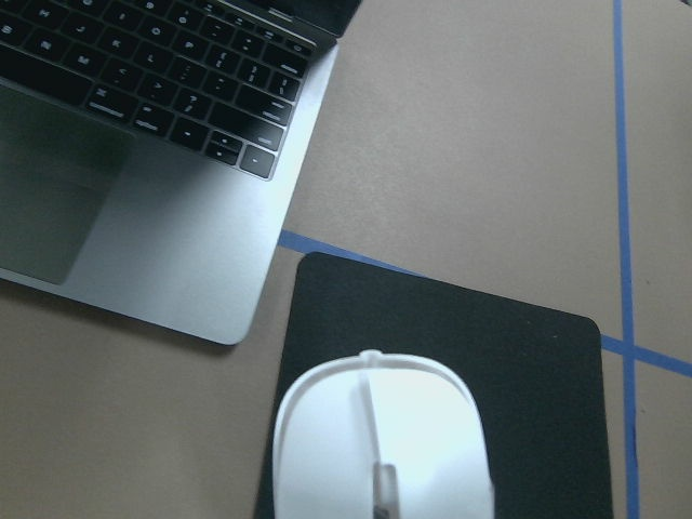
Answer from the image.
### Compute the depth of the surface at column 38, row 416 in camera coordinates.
I'd estimate 0.210 meters.

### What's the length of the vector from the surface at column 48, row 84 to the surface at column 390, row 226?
That's roughly 0.195 meters.

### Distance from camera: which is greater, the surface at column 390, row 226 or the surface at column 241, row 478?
The surface at column 390, row 226 is further.

